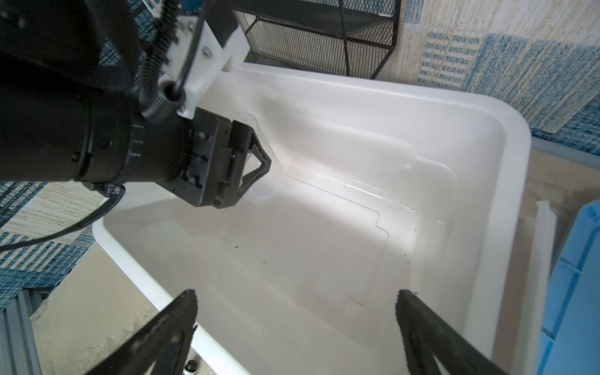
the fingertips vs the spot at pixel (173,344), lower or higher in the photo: higher
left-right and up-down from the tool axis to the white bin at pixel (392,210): 140mm to the right / 78mm down
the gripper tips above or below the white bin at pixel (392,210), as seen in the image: below
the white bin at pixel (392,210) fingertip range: 249mm
